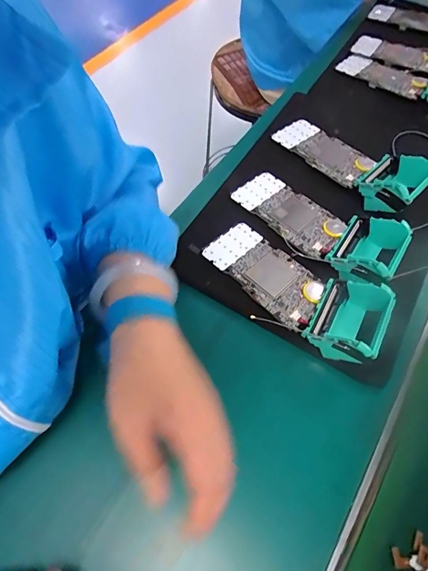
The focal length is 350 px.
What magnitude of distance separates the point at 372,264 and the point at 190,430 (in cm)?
22.0

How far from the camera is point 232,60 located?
1.00 m

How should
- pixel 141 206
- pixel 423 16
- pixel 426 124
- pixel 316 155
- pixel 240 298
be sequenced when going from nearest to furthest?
pixel 141 206 < pixel 240 298 < pixel 316 155 < pixel 426 124 < pixel 423 16

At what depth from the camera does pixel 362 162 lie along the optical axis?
43.3 centimetres

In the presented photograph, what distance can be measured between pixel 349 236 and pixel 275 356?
6.14 inches

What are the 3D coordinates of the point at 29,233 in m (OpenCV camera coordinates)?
(-0.102, -0.029, 0.191)

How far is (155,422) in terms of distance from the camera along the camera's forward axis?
217 millimetres

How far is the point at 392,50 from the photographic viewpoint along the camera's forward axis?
55.7 cm

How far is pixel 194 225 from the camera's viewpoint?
1.300ft

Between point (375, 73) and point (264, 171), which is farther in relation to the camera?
point (375, 73)

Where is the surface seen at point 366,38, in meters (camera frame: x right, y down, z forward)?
(0.262, -0.423, 0.592)

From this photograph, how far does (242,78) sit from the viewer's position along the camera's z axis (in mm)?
956

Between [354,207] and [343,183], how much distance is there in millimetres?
36

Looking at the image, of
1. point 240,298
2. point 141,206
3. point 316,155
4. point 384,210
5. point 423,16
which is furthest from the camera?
point 423,16

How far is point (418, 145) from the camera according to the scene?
48.0 centimetres

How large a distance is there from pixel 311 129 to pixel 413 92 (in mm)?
176

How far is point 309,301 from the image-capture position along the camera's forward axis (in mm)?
340

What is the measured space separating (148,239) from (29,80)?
0.474 ft

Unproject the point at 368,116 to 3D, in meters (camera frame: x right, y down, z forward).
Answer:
(0.239, -0.262, 0.536)

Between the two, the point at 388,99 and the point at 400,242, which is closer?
the point at 400,242

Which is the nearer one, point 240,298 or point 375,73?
point 240,298

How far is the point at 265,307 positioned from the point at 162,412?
0.16 metres

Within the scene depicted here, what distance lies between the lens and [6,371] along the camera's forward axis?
0.21 metres
